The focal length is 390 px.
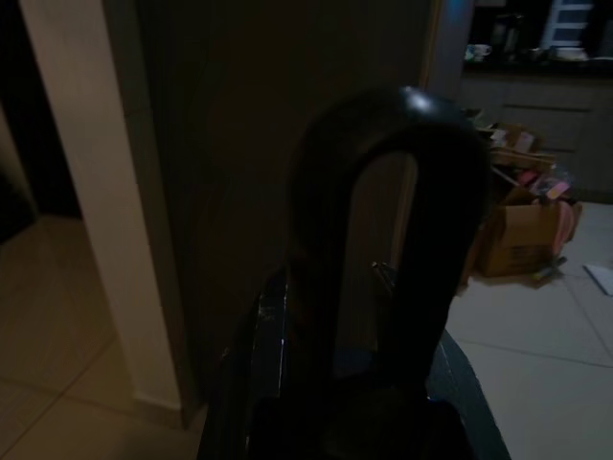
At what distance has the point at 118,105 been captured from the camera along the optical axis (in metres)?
0.692

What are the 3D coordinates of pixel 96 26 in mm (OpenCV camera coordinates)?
(-353, -334, 636)

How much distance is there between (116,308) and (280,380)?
3.246 ft

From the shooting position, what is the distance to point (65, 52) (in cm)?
66.4

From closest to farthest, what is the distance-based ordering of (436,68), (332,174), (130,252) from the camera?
(332,174)
(436,68)
(130,252)

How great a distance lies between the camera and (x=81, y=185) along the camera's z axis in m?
0.787

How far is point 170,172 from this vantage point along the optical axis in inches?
32.42

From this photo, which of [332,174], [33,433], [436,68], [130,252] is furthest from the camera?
[33,433]

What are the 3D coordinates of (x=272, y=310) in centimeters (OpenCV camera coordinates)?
(-0.8, 1.7, 8.3)

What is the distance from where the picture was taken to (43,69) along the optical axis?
0.684m

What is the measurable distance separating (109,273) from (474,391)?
946 mm

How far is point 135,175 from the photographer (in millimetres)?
755

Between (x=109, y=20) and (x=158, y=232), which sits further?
(x=158, y=232)

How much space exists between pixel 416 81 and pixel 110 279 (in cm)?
77.0

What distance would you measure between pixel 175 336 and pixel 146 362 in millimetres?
123

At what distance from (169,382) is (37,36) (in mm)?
813

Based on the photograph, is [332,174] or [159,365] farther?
[159,365]

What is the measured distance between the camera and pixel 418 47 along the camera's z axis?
0.608 meters

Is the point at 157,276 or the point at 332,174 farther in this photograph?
the point at 157,276

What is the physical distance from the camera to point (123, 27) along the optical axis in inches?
26.25

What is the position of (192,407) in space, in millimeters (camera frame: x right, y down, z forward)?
(-335, 508, 1103)

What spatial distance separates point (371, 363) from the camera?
7.3 centimetres

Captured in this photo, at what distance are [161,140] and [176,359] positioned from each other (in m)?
0.546
